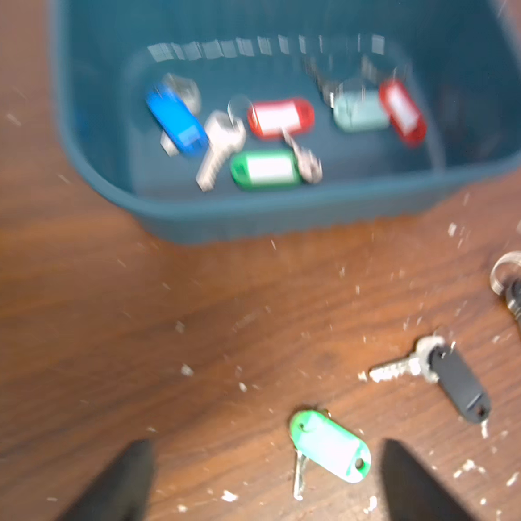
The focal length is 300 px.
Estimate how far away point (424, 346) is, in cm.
19.3
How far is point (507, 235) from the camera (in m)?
0.23
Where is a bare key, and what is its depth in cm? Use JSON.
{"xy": [225, 129], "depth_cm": 21.1}
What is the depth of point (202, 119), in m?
0.21
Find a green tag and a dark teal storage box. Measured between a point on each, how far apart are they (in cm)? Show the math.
Green tag: at (323, 439), depth ≈ 16.7 cm
Dark teal storage box: at (228, 36), depth ≈ 22.2 cm
Offset across the image ≈ 25.7 cm
Depth offset = 22.2 − 16.7 = 5.5 cm
Total distance = √(offset across the image² + depth offset²) = √(25.7² + 5.5²) = 26.3 cm
